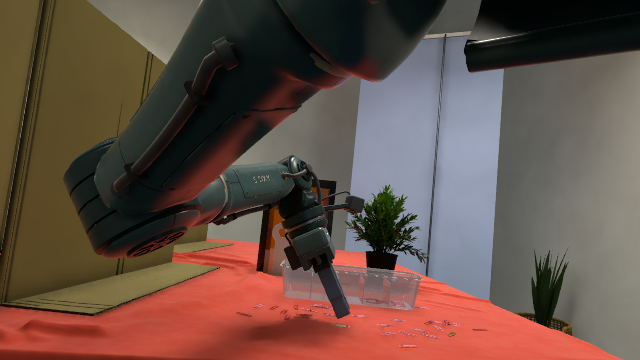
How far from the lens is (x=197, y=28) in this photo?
0.584ft

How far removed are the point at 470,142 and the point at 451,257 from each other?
623 mm

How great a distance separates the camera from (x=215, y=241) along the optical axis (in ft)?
5.431

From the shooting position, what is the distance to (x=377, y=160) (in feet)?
7.438

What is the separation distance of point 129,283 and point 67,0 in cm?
47.0

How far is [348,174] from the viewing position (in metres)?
3.249

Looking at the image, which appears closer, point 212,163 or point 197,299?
point 212,163

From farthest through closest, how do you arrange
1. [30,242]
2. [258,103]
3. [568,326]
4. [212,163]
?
[568,326] → [30,242] → [212,163] → [258,103]

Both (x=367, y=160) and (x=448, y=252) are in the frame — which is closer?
(x=448, y=252)

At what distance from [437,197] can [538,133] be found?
1.055 m

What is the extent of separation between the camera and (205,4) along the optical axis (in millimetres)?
171

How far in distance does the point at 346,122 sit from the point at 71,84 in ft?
9.093

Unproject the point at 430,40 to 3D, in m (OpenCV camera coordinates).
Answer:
(0.637, -0.804, 2.231)

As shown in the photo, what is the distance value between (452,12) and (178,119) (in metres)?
3.348

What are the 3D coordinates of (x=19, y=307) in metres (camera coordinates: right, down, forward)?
(-0.395, 0.167, 0.508)

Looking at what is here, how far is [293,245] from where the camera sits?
0.541 metres

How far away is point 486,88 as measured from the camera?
2.082 metres

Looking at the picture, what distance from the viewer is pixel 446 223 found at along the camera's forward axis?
207.9 cm

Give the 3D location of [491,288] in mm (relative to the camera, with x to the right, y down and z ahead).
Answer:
(1300, 823, 2936)

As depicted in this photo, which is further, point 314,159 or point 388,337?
point 314,159

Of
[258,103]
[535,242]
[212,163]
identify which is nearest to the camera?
[258,103]

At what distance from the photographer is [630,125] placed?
1948mm

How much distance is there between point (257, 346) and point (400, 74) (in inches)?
81.40
